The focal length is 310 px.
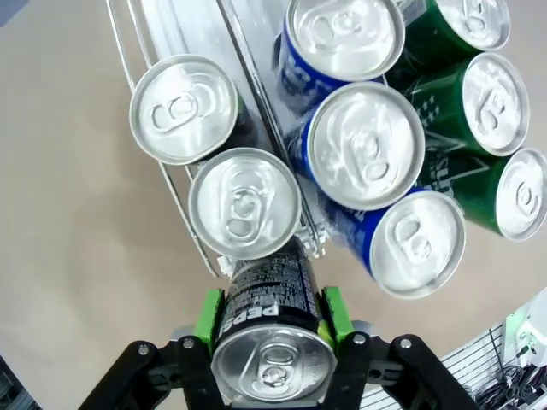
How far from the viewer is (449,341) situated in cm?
31.5

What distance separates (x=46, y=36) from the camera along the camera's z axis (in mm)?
223

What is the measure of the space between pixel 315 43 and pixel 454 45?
74 mm

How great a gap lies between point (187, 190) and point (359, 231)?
0.173m

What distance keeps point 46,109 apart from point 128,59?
105mm

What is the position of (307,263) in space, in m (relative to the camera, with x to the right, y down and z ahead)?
(0.017, 0.030, 0.162)

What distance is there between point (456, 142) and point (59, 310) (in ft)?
1.348

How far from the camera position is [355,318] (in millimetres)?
299

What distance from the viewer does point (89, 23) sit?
0.739 ft

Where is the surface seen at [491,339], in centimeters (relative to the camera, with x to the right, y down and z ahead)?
(45.1, 27.6, 48.9)

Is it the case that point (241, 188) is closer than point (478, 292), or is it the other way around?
point (241, 188)

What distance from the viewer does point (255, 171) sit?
0.450 ft

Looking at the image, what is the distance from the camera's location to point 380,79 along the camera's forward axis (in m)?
0.131

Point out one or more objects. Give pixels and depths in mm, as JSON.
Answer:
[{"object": "black Pepsi can", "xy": [273, 342], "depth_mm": 100}]

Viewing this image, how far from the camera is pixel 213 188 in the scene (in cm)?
13.7

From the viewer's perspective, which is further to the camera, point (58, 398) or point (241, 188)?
point (58, 398)

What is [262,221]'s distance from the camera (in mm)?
140

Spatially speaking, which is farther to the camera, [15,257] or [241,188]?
[15,257]
